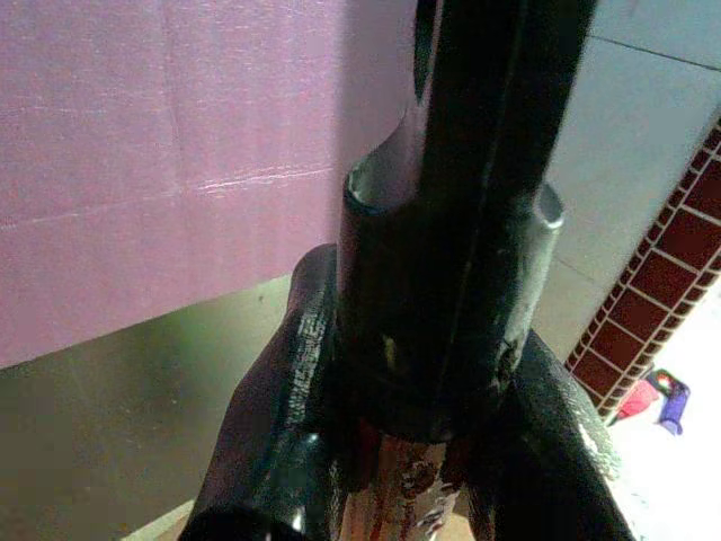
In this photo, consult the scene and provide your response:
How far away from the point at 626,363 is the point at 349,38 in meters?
0.439

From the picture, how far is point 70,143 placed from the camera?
32.0 cm

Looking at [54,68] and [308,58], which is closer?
[54,68]

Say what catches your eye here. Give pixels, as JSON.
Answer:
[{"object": "black handle cap", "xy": [452, 281]}]

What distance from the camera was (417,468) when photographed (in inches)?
2.62

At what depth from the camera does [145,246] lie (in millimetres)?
397

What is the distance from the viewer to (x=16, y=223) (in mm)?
325

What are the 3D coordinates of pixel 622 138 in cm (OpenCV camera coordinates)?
(25.2, -12.8, 44.5)

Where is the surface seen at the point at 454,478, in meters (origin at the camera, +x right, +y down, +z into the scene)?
(0.014, 0.032, 0.070)

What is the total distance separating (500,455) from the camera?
0.200 ft

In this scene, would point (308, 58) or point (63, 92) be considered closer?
point (63, 92)

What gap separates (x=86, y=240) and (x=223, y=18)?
20.1cm

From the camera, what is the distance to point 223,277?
0.471 metres

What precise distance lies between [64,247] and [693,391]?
1.267 meters

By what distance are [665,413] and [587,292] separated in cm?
69.4

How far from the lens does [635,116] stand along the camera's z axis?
0.431m

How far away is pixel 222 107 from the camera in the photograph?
1.225 ft

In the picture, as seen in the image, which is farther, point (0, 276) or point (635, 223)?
point (635, 223)
